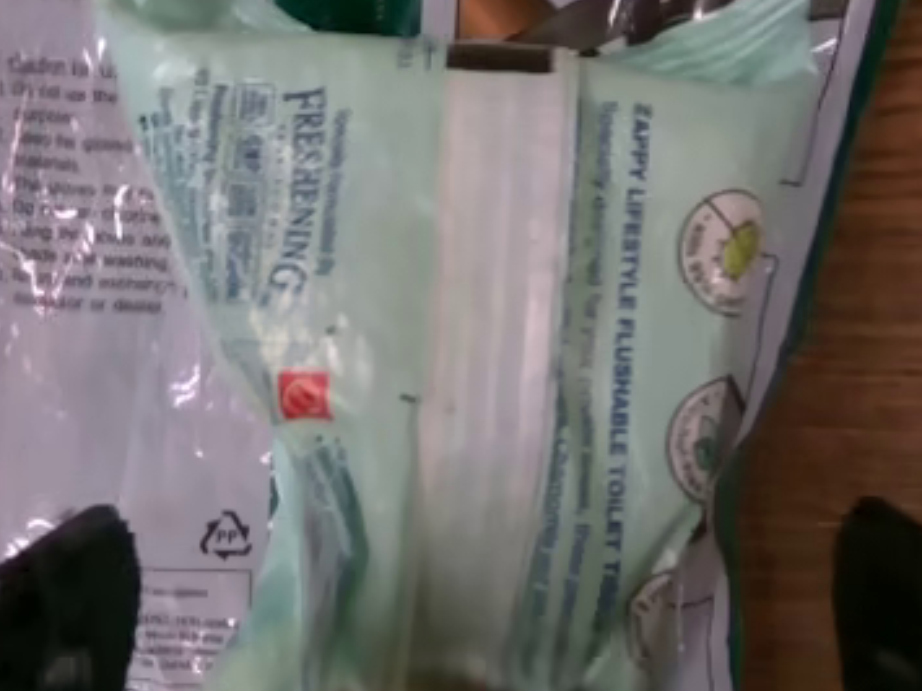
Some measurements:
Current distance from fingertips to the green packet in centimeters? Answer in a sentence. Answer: From the end effector fingertips to the green packet it is 3.9 cm.
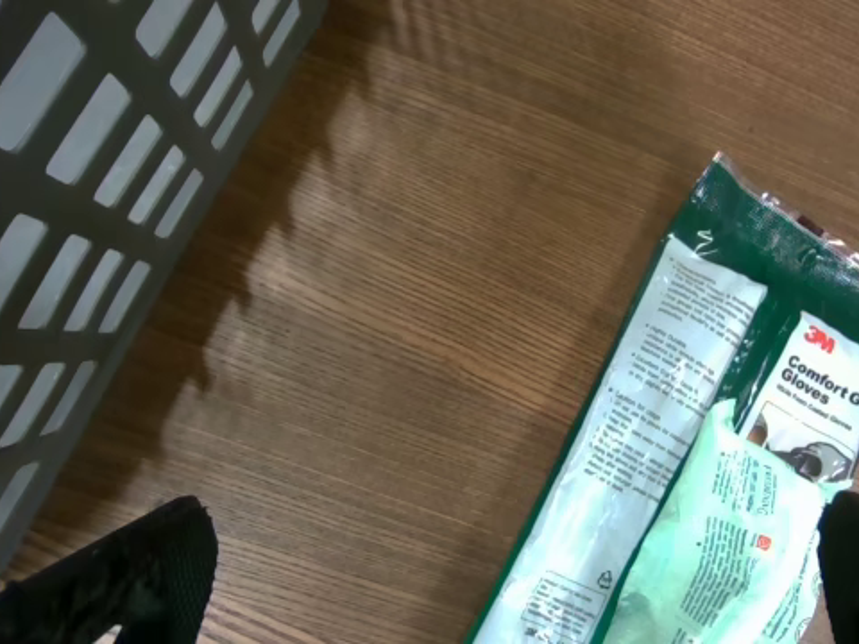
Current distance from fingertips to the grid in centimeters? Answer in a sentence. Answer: From the end effector fingertips to the grid it is 13.5 cm.
